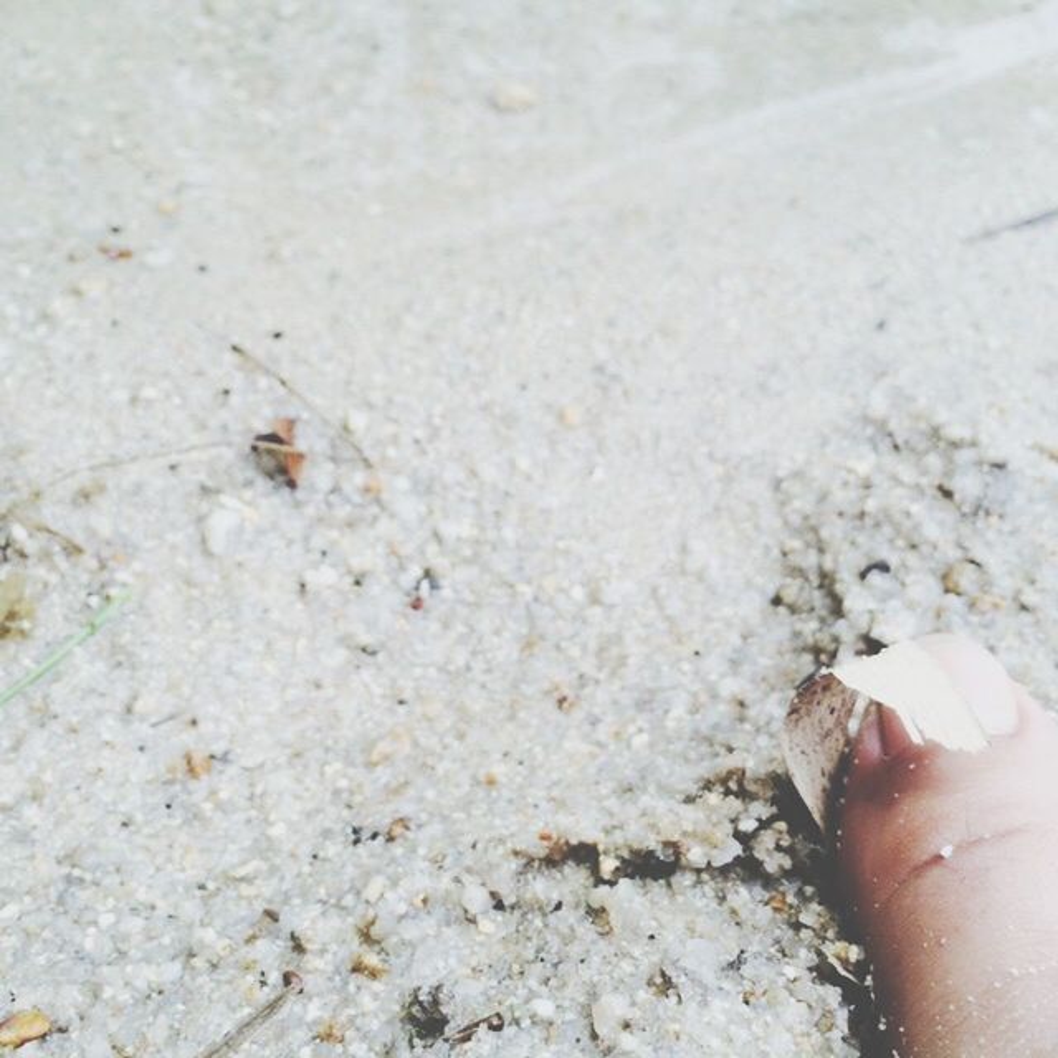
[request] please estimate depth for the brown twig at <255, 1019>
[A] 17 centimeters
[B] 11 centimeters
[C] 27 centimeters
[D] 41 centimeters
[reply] A
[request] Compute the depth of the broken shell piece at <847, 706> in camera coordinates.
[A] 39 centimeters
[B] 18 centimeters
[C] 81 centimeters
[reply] B
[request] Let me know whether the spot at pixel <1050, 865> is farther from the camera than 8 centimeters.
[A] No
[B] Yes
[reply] B
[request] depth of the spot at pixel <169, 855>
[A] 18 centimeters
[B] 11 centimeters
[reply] A
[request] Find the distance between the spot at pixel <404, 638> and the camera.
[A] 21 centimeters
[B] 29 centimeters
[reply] A
